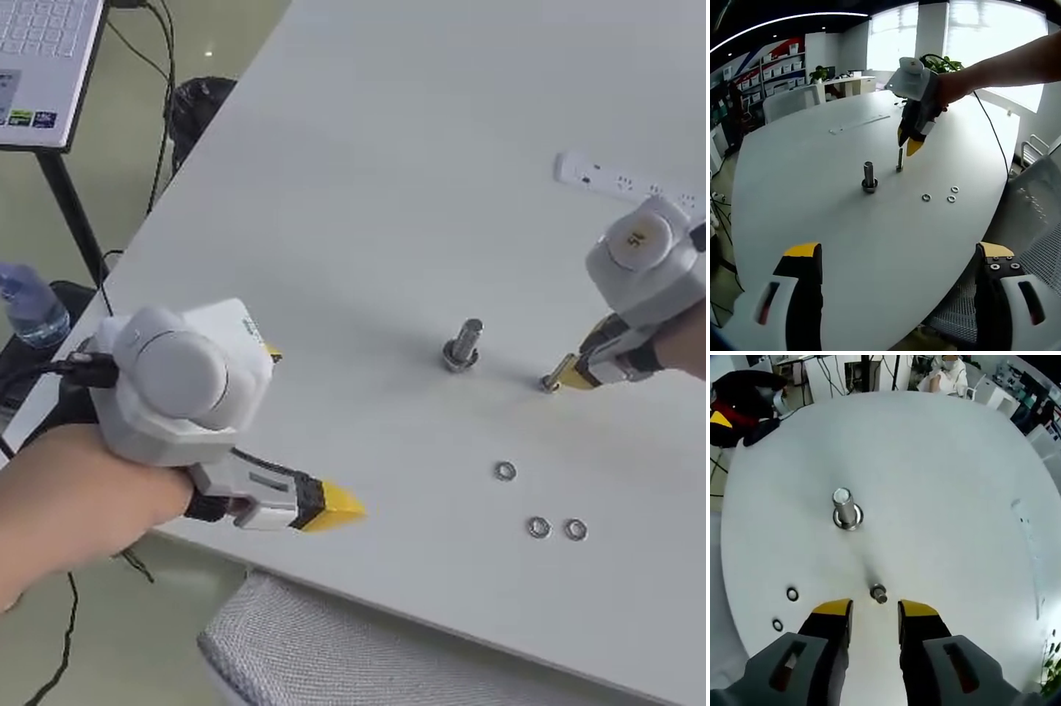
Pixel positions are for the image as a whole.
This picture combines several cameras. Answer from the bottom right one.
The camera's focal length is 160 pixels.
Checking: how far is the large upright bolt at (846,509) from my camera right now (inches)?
6 inches.
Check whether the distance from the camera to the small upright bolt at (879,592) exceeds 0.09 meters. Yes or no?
Yes.
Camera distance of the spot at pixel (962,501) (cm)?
23 centimeters.
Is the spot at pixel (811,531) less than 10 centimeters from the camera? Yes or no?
No.
